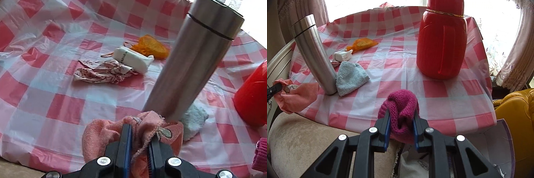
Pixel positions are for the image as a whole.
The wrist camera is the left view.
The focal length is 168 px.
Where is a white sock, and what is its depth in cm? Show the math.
Position in the image: (135, 58)
Opposite edges: (116, 48), (149, 65)
Size in pixels = sqrt((149 - 116)**2 + (65 - 48)**2) = 37 px
Physical size ~ 8.5 cm
Distance from the camera = focal length * physical size / size in pixels = 168 * 8.5 / 37 = 38.6 cm
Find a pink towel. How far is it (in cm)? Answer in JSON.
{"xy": [107, 137], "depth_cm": 11.1}
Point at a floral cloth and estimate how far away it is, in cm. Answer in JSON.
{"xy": [102, 72], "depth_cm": 33.2}
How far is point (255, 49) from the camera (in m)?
0.532
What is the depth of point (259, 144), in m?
0.243
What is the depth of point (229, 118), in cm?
36.5
